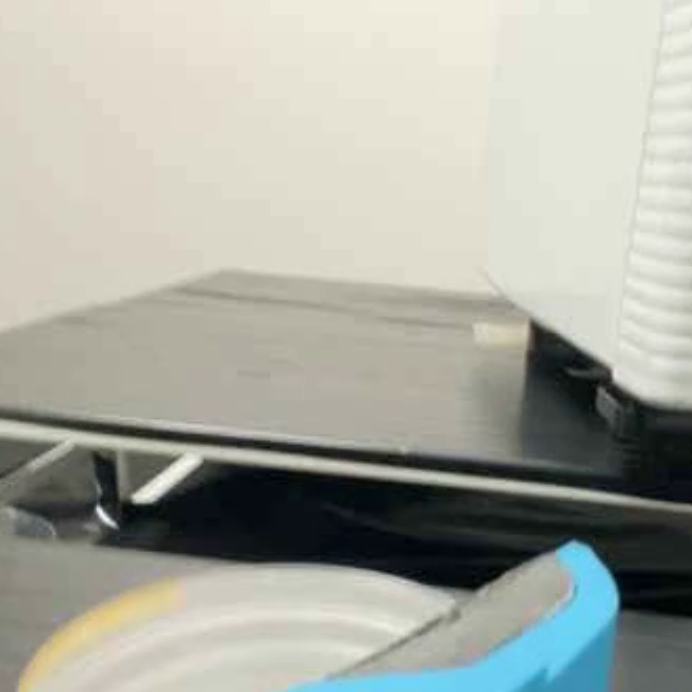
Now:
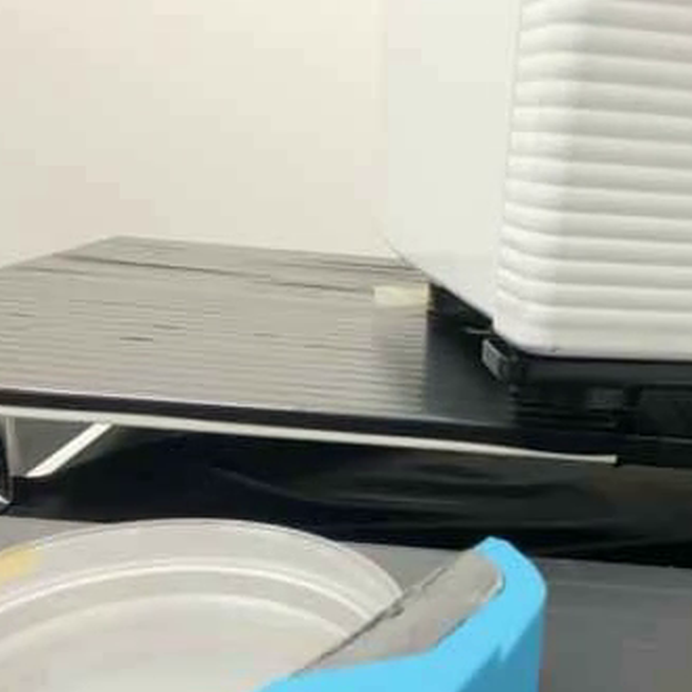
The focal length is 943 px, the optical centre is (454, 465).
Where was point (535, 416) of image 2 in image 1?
[645, 464]
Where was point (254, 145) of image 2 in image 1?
[357, 183]
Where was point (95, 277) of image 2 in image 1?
[207, 312]
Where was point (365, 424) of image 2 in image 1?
[478, 468]
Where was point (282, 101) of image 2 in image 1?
[386, 141]
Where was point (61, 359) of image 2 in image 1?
[184, 395]
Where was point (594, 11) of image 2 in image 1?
out of view
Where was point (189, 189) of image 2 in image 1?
[293, 225]
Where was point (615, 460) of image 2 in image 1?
out of view
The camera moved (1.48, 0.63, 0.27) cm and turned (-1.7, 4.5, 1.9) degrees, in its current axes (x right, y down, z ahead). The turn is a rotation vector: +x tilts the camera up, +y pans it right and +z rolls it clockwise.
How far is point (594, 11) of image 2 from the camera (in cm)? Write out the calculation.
Match in image 1: out of view, so can't triangulate
Depth: about 27.0 cm
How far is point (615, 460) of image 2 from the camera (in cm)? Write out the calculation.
Match in image 1: out of view, so can't triangulate
Depth: about 38.2 cm
